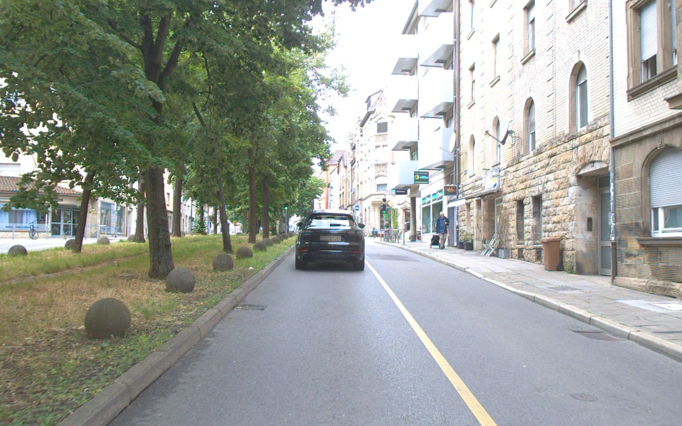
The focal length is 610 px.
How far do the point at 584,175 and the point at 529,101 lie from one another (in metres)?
5.54

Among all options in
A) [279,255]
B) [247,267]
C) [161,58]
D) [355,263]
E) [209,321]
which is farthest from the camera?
[279,255]

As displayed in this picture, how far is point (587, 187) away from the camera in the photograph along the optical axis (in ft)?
54.9

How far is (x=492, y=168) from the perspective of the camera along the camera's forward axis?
25470 millimetres

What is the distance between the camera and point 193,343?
7012 mm

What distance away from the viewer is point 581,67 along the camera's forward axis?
672 inches

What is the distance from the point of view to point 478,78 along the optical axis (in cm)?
2785

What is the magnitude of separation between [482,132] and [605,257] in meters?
11.3

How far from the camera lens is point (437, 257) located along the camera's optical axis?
23.9 metres

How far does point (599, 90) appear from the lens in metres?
15.4

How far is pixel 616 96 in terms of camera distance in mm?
14110

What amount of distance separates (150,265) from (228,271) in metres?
2.19

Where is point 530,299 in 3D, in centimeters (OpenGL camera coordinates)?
(391, -171, -1255)

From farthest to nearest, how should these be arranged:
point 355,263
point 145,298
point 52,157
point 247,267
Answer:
1. point 355,263
2. point 247,267
3. point 52,157
4. point 145,298

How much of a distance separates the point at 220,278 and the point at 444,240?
19008 mm

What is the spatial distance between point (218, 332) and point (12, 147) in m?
4.65

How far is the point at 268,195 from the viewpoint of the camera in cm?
3441

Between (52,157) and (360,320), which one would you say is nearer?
(360,320)

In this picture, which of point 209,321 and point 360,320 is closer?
point 209,321

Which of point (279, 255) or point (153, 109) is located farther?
point (279, 255)

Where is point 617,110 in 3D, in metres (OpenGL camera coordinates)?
(6.42, 2.28, -14.04)

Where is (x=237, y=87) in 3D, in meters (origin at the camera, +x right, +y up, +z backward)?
(-2.24, 2.60, -13.36)

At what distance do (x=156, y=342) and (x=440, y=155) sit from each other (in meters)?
26.4
